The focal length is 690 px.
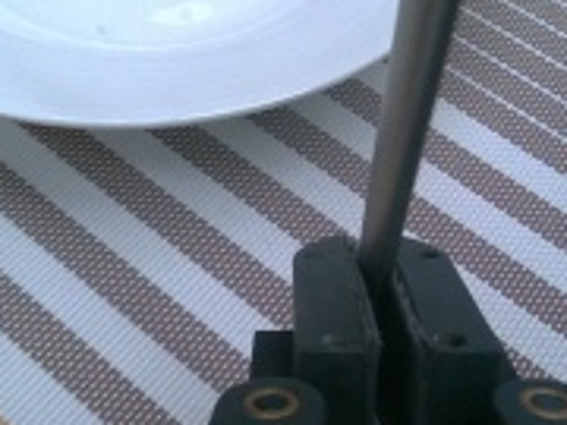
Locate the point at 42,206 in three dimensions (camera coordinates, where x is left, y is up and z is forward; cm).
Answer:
(6.6, 0.1, 19.1)

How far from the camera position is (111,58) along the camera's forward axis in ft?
0.593

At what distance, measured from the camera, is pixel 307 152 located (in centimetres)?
20.2

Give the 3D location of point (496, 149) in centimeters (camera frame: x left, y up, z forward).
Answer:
(-6.4, 1.9, 20.5)

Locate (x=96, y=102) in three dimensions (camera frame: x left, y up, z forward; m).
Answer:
(0.044, 0.026, 0.165)

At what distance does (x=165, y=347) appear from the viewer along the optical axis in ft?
0.564

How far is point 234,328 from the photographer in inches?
6.88

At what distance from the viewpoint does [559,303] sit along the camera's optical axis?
0.594 feet

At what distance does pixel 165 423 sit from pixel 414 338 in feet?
0.332

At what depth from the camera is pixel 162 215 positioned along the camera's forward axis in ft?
0.625

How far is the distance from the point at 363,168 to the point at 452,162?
27 millimetres

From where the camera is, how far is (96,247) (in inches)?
7.28

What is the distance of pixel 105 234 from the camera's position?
18.7cm

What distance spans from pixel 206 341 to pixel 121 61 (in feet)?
0.246

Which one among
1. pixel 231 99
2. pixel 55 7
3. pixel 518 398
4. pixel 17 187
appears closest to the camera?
pixel 518 398

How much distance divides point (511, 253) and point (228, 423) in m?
0.140

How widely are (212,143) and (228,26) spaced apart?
39 millimetres

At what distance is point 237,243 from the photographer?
7.36 inches

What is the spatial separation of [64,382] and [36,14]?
10.8cm

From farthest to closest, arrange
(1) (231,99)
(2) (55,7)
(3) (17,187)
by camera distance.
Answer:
(2) (55,7)
(3) (17,187)
(1) (231,99)

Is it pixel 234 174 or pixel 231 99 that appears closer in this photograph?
pixel 231 99

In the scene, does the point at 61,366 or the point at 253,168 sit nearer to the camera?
the point at 61,366

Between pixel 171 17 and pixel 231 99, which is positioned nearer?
pixel 231 99
